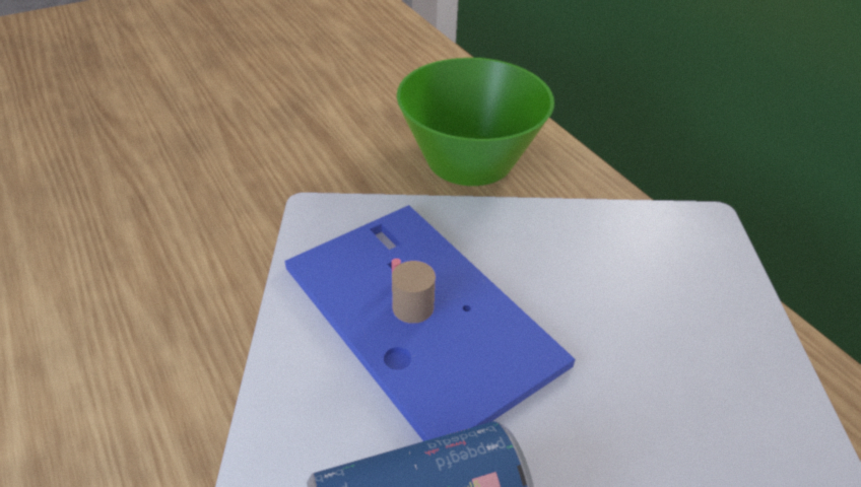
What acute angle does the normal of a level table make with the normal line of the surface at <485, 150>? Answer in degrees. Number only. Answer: 68
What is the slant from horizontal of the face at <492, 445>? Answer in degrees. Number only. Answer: 9
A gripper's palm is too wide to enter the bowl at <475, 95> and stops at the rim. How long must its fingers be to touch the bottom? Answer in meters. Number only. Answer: 0.07
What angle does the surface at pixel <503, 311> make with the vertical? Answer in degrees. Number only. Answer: 90
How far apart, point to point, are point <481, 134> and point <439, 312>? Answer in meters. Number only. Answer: 0.26
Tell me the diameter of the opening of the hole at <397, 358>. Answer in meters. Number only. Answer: 0.02
